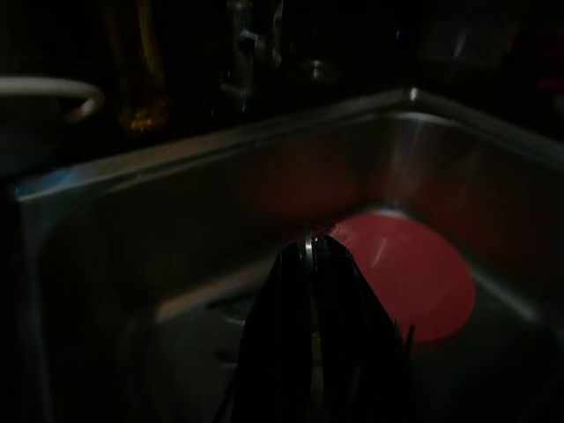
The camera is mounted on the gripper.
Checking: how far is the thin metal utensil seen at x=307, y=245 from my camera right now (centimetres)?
It's roughly 9.9 centimetres from the lens.
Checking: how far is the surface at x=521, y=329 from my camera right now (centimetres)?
It's roughly 43.8 centimetres from the lens.
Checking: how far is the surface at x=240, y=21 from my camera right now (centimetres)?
It's roughly 37.5 centimetres from the lens.
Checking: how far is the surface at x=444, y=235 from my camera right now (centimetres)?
It's roughly 52.8 centimetres from the lens.
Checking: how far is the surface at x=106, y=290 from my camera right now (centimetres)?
It's roughly 32.9 centimetres from the lens.
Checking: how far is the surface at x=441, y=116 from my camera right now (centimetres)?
It's roughly 48.0 centimetres from the lens.
